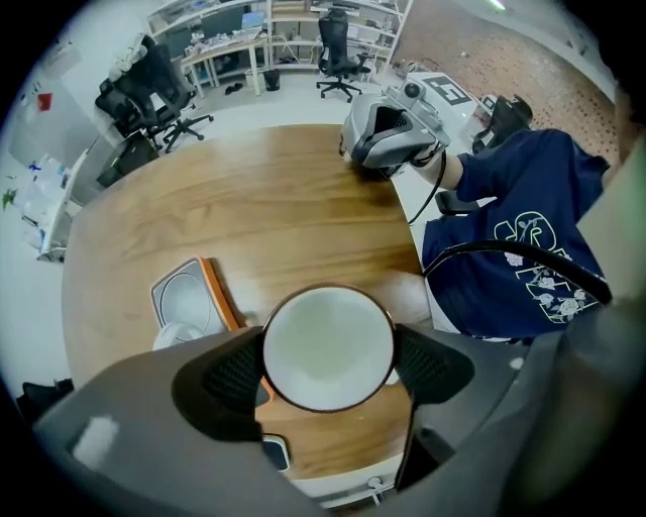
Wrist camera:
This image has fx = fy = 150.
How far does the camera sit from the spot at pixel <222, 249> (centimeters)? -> 17.1
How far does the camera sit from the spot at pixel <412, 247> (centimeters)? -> 19.9
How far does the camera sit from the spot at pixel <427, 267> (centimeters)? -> 39.4
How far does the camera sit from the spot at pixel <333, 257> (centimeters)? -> 18.4
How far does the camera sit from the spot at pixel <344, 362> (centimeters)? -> 7.2
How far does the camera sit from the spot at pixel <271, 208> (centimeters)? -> 18.9
